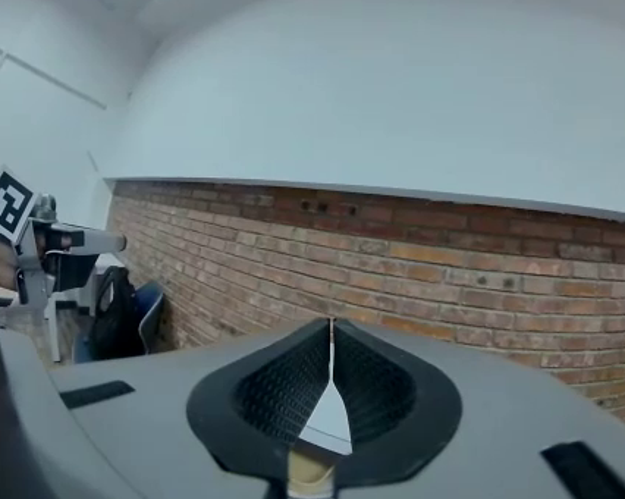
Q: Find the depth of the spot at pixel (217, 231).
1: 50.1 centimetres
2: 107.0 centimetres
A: 2
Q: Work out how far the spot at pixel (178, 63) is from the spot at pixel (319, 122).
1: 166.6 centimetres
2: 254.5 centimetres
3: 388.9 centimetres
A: 1
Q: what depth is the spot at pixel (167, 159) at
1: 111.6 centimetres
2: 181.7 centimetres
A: 1
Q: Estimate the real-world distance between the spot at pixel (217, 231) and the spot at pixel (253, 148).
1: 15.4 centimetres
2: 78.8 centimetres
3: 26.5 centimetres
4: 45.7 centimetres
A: 4
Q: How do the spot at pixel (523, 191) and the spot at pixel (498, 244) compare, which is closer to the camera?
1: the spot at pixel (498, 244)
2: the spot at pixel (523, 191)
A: 2
